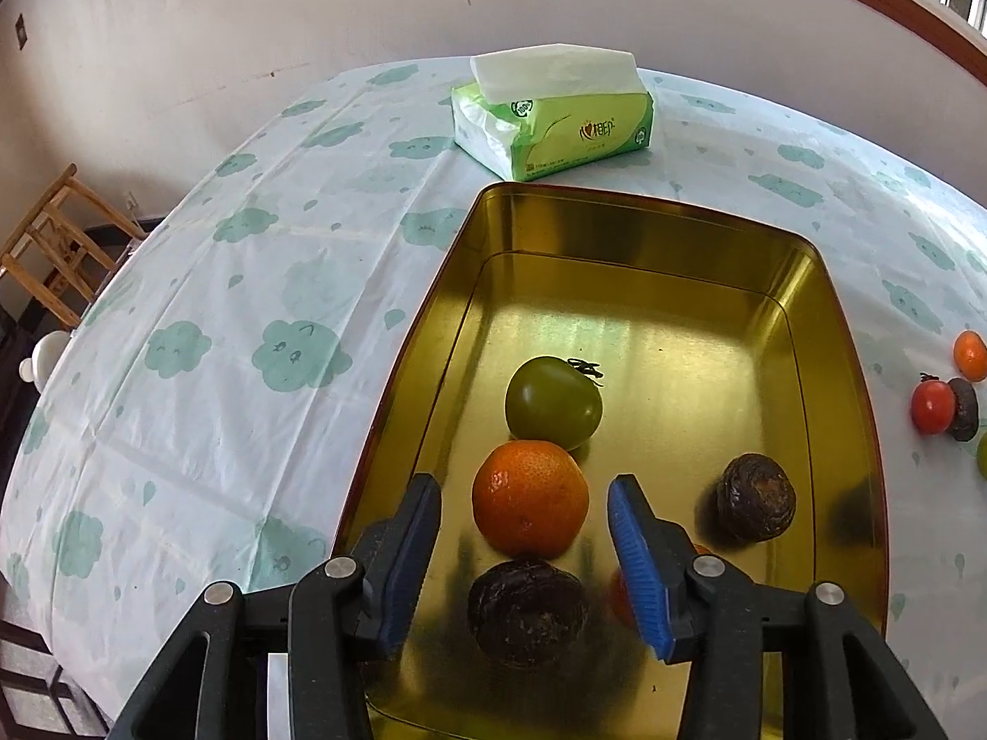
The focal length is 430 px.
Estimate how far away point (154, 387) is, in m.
0.195
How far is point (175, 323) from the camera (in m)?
0.223
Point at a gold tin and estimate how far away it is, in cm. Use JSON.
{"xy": [841, 348], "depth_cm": 14.9}
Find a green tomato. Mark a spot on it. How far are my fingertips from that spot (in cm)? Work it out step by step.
Where the fingertips would meet: pixel (523, 486), depth ≈ 13.1 cm
Green tomato: pixel (553, 402), depth ≈ 15.3 cm
Forward = object depth − fingertip depth = 15.3 − 13.1 = 2.2 cm
Right of the fingertips ≈ 1.1 cm
Down from the fingertips ≈ -2.5 cm
Distance = √(forward² + right² + down²) = √(2.2² + 1.1² + (-2.5)²) = 3.5 cm
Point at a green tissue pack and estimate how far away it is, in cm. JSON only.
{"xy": [555, 118], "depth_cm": 25.1}
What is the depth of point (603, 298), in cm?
21.9
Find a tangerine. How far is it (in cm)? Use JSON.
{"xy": [531, 497], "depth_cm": 13.1}
